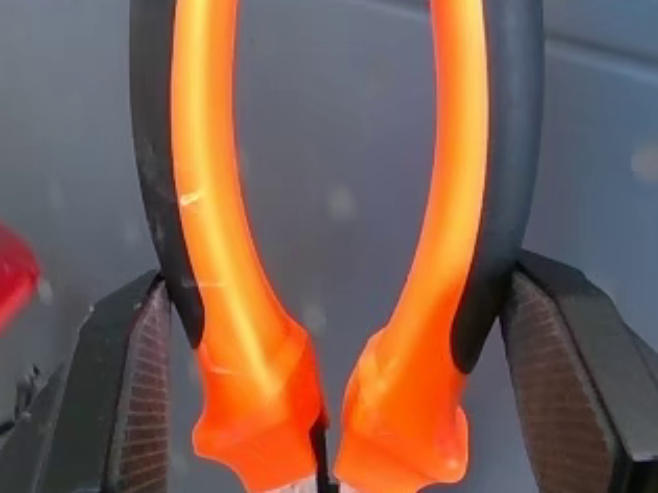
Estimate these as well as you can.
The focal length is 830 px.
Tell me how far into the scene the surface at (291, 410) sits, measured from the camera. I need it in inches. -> About 5.0 inches
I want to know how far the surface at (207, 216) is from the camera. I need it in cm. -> About 12.0 centimeters
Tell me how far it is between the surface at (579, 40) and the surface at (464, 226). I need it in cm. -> About 5.6 centimeters
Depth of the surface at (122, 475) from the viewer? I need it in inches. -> About 3.7 inches
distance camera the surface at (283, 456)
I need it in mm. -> About 130 millimeters
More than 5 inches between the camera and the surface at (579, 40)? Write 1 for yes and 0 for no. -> 1
